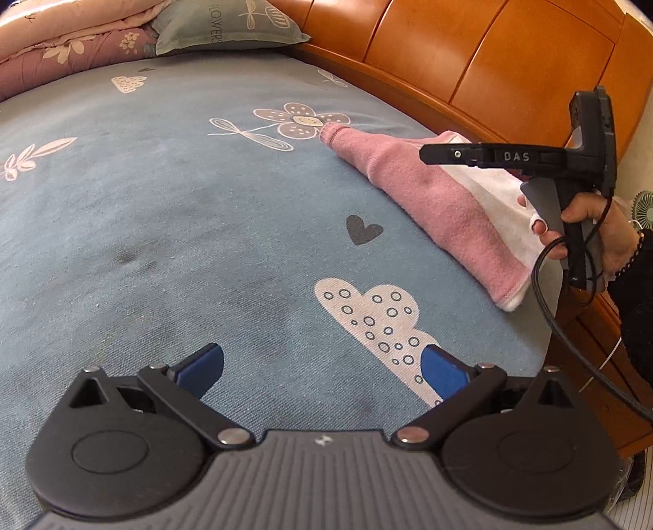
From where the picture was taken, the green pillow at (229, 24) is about 53 cm away.
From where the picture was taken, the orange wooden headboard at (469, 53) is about 45 cm away.
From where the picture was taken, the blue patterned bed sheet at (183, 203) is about 23 cm away.
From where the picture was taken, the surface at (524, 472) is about 4 cm away.
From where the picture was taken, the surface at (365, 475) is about 5 cm away.
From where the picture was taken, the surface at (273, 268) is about 22 cm away.
